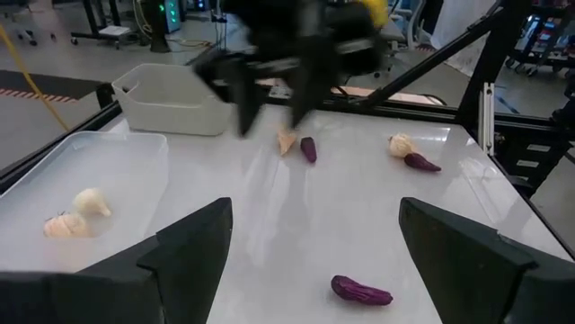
Hey, is the long purple eggplant @ 350,291 within 140 mm of your fingertips right now? Yes or no?
No
How far would my fingertips travel in a straight line to get to the white bulb @ 402,147?
443 mm
